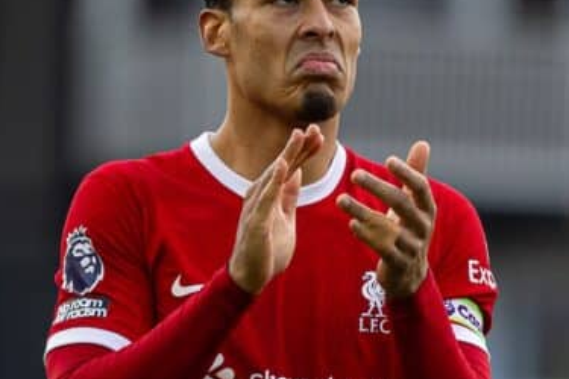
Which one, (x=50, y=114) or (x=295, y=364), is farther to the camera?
(x=50, y=114)

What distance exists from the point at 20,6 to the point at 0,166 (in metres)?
1.61

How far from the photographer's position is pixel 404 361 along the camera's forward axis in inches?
444

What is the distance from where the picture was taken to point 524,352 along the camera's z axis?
49396 millimetres

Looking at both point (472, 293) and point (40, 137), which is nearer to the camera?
point (472, 293)

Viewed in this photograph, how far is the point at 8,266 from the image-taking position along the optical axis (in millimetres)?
49524

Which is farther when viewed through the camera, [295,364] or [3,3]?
[3,3]

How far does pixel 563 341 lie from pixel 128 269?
37973mm

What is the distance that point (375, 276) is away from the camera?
11843 mm

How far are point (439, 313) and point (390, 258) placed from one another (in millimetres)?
315

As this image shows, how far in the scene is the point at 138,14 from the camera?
1952 inches

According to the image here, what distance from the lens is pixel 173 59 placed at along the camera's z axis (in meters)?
48.1

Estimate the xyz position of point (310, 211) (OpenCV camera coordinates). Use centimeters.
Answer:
(6, 5, 1214)

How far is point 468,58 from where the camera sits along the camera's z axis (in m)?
48.7

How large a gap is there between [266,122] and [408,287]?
3.82 ft

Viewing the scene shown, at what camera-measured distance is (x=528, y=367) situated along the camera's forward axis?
1929 inches

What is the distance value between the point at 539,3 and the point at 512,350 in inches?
156

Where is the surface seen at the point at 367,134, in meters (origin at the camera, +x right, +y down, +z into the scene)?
(0.73, -0.48, 47.24)

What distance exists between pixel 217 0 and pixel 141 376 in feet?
4.76

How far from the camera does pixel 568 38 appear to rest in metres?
49.2

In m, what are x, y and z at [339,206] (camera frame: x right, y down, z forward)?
(0.11, 0.04, 11.13)
